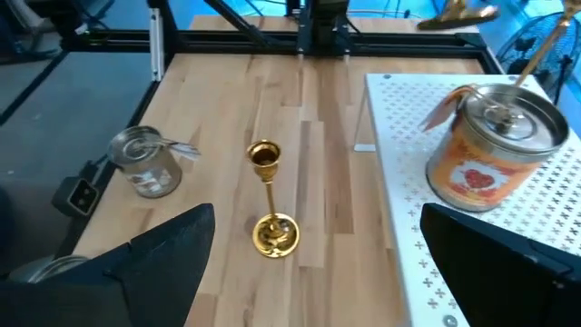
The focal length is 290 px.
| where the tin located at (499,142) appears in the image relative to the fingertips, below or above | above |
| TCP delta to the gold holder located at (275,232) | left by 0.04 metres, down by 0.18 metres, forward by 0.26 metres |
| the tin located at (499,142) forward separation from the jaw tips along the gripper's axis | 0.11 metres |
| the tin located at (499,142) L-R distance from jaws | right by 0.14 metres |
